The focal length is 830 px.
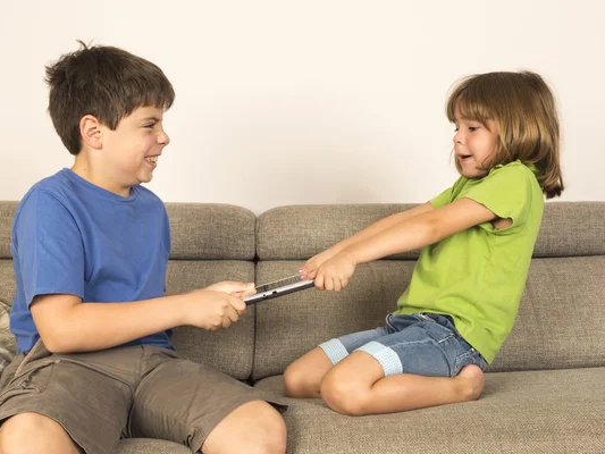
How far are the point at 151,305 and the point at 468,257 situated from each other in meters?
0.79

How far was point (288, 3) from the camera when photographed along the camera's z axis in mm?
2951

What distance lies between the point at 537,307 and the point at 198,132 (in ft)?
4.30

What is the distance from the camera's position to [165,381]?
1731mm

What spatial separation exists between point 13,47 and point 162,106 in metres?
1.25

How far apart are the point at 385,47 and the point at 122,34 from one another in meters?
0.94

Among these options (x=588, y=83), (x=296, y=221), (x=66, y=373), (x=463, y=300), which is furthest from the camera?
(x=588, y=83)

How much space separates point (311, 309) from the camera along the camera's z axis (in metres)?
2.35

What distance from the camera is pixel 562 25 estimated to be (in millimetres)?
3070

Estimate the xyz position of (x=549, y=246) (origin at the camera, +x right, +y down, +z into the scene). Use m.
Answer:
(0.76, 0.06, 2.54)

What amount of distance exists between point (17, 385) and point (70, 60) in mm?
771

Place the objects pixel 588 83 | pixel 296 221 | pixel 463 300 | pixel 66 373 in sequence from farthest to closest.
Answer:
pixel 588 83, pixel 296 221, pixel 463 300, pixel 66 373

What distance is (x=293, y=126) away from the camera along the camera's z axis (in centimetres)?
295

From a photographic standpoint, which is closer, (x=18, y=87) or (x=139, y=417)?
(x=139, y=417)

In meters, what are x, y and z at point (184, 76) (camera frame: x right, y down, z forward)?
(-0.42, -0.53, 2.92)

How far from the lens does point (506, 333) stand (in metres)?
2.01

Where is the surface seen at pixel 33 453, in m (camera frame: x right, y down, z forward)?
(-0.46, 0.39, 1.41)

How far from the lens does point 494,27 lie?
3038 mm

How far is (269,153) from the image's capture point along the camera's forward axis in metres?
2.96

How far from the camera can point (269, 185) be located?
2.97 m

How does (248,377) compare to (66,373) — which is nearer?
(66,373)

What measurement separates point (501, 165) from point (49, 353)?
1144 mm

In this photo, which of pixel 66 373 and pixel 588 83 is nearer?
pixel 66 373
